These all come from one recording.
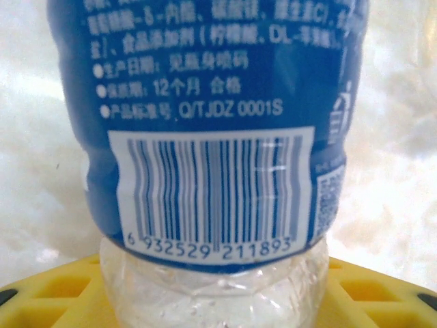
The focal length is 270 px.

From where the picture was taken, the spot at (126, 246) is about 6.1 cm away.
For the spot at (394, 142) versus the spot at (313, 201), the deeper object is the spot at (394, 142).
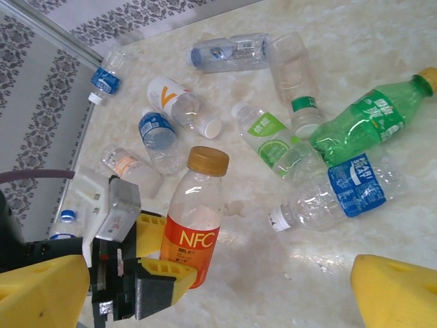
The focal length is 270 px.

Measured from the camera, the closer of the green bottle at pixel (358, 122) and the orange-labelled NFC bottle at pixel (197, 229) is the orange-labelled NFC bottle.
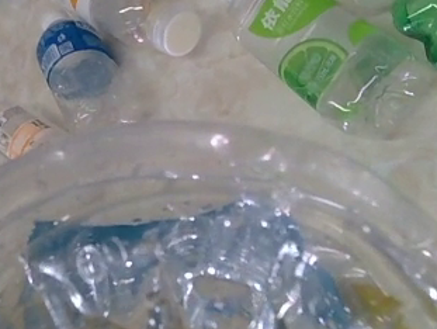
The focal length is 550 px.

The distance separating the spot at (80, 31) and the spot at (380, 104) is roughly 28.9 cm.
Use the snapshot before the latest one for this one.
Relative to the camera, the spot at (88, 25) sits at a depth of 72.6 cm.
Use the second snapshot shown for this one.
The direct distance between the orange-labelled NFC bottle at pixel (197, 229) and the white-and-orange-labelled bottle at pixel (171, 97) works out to 30.8 cm.
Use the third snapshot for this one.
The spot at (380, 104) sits 31.6 cm from the camera.
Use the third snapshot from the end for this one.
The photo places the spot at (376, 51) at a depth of 11.2 cm.
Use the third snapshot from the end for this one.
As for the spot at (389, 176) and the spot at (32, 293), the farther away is the spot at (389, 176).
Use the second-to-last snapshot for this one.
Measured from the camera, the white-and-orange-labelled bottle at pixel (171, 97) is 49.8 cm away.
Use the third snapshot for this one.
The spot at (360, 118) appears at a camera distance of 31.0 cm.
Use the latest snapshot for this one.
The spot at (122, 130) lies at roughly 48.9 cm from the camera.
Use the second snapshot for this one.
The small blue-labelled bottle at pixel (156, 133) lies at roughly 51.7 cm from the camera.
